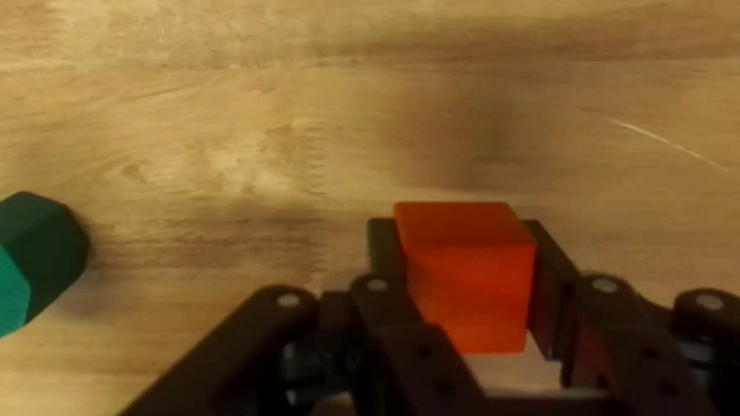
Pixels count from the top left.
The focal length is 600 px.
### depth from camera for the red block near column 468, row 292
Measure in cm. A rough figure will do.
15

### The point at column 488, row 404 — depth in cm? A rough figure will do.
8

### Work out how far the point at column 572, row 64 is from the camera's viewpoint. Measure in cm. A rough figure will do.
18

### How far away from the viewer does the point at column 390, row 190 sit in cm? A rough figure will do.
20

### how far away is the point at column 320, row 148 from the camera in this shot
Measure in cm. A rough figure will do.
20

